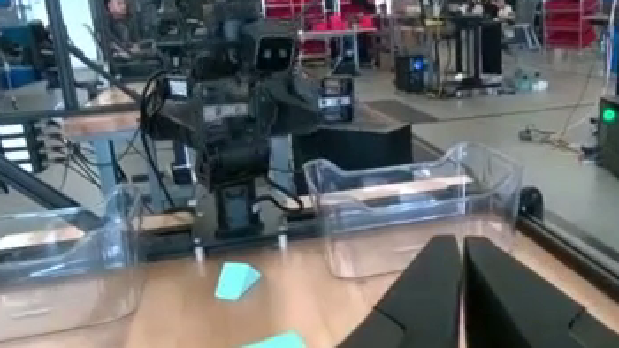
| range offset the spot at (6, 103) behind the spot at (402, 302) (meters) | 2.39 |
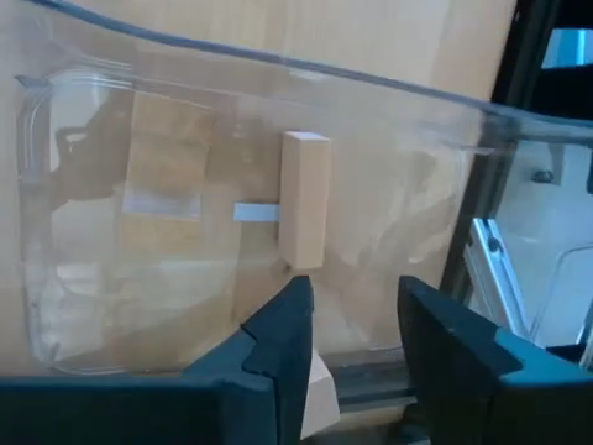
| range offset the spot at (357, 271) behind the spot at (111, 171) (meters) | 0.07 |
